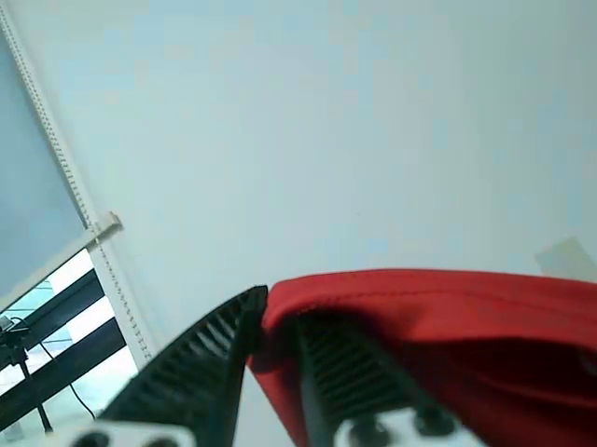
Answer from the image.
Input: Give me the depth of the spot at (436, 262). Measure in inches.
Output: 18.9 inches.
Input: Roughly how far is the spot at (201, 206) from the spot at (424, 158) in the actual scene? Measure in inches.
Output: 12.5 inches.
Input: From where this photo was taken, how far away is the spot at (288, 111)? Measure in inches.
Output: 22.7 inches.
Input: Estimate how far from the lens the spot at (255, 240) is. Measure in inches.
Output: 22.6 inches.
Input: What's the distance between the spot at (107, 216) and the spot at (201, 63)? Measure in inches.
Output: 11.1 inches.
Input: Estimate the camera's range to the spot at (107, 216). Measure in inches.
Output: 26.6 inches.
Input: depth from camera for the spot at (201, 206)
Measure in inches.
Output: 24.2 inches.
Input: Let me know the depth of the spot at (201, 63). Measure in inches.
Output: 25.2 inches.
